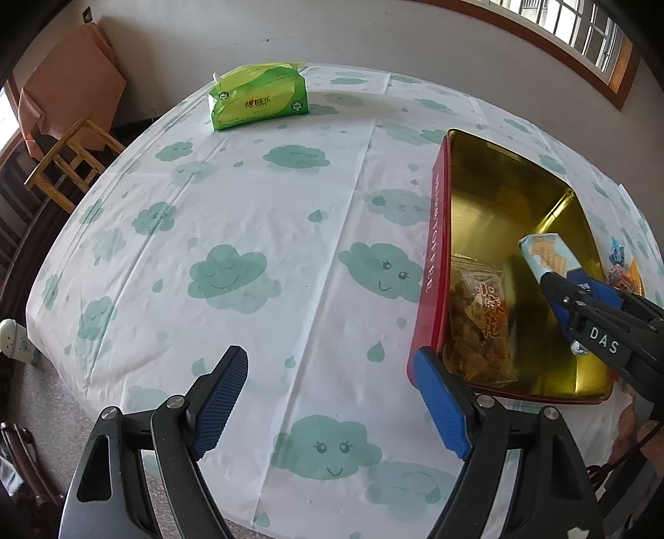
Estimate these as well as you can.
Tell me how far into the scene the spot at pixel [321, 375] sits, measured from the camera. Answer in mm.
155

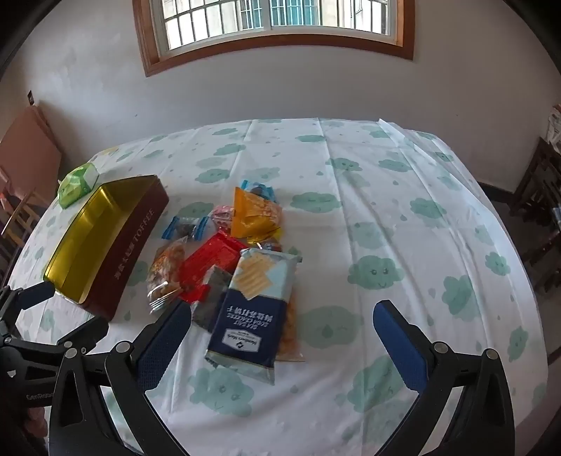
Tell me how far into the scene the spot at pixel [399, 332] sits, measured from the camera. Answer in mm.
76

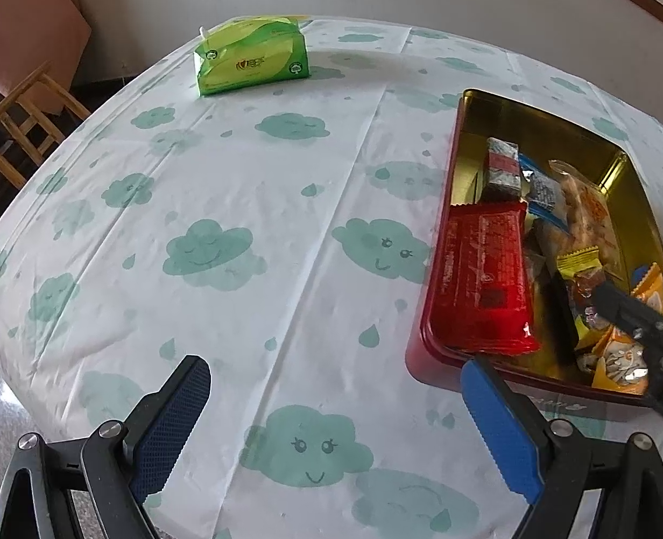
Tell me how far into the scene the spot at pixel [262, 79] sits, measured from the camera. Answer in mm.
331

